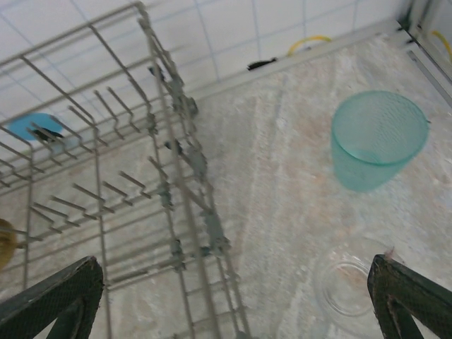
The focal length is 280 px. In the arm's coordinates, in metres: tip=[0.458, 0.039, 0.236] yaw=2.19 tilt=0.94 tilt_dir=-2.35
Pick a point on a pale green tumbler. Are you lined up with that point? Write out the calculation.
Pale green tumbler: at (378, 138)
Where the gripper would land if lowered vertically: (285, 296)
Offset right in the image ≈ 0.119 m
Offset up in the image ≈ 0.156 m
Image right, in the arm's axes = (cos(yaw), sin(yaw)) = (cos(2.19), sin(2.19)) = (-0.580, 0.814)
Image up, in the arm's axes = (-sin(yaw), cos(yaw)) = (-0.814, -0.580)
Move = offset right * image right + offset up * image up = 0.119 * (-0.580, 0.814) + 0.156 * (-0.814, -0.580) = (-0.196, 0.006) m
Goal = tip + move = (0.458, 0.039) + (-0.196, 0.006) = (0.262, 0.045) m
Length of the move = sqrt((-0.196)^2 + 0.006^2) = 0.196 m
Lined up (within 0.02 m)? 0.196 >= 0.02, so no
